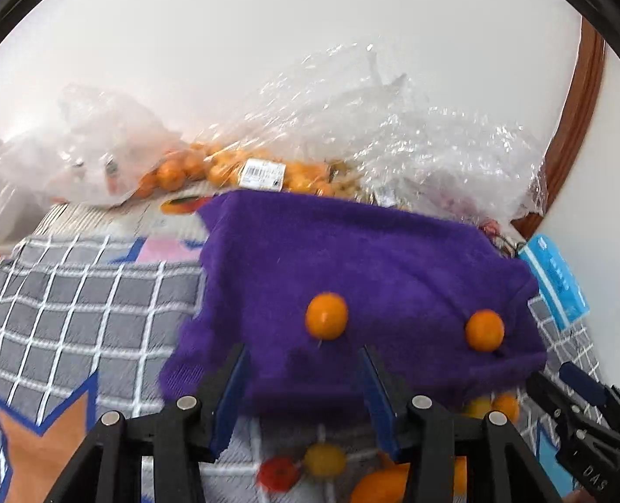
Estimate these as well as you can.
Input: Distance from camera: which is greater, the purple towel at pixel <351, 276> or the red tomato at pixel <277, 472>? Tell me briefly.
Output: The purple towel is farther.
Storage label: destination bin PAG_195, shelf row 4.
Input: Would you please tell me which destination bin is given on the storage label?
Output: The destination bin is PAG_195.
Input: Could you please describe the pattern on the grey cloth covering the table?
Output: The grey cloth has a grid of white lines on it.
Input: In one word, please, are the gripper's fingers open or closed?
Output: Open
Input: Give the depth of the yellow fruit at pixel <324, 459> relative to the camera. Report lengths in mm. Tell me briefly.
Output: Close to 119 millimetres.
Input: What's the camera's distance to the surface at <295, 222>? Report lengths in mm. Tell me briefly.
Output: 280 millimetres.
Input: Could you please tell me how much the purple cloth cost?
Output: The photo can't show that.
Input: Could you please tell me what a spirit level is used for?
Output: A spirit level is used to check whether a surface is perfectly horizontal or vertical.
